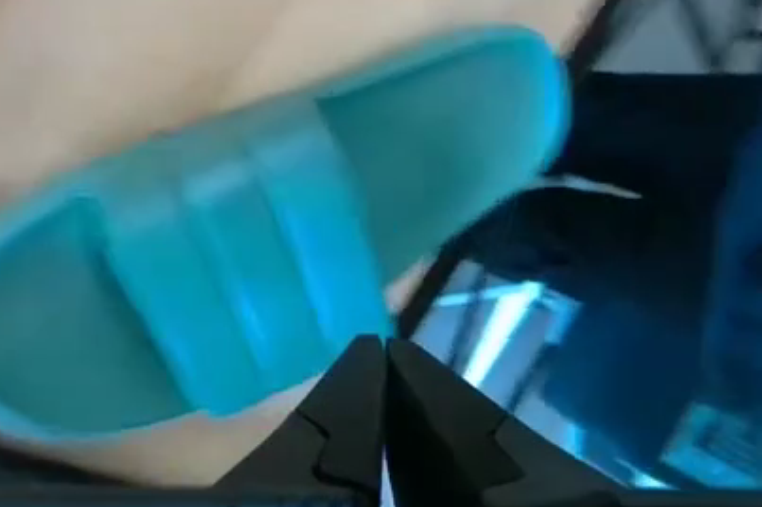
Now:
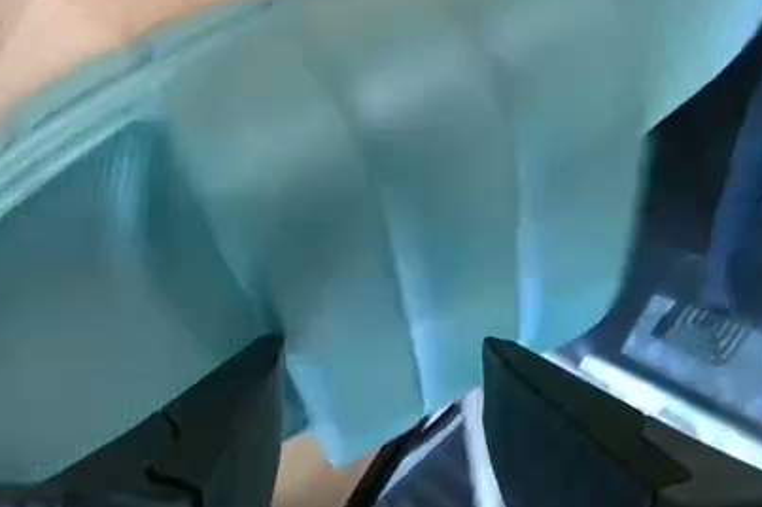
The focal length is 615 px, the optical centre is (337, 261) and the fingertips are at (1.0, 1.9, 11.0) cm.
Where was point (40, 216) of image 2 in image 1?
[27, 246]
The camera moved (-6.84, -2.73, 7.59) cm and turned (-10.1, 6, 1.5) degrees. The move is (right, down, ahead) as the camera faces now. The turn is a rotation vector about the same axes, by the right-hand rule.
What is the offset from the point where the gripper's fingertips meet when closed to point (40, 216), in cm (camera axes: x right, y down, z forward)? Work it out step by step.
Same point in image 1: (27, 246)
Lens distortion: small
Without the rotation = (27, 246) rotated by (10.1, -6, -1.5) degrees = (-68, 141)
Shift in x = -68 - 40 = -108 px
Pixels from centre = -68 - 337 = -405 px
Depth = (focal length * move right - pixels from centre * move ahead) / shift = (615 * (-6.84) - (-405) * 7.59) / (-108) = (-4206.6 - (-3073.95)) / (-108) = -1132.65 / (-108) = 10.5 cm
Right of the camera = (x - centre x) * depth / focal length = (40 - 337) * 10.5 / 615 = -5.1 cm
Down from the camera = (y - centre y) * depth / focal length = (216 - 261) * 10.5 / 615 = -0.8 cm
From the fingertips = (right, down, depth) - fingertips = (-5.1, -0.8, 10.5) - (1.0, 1.9, 11.0) = (-6.1, -2.7, -0.5) cm
Between the fingers? no
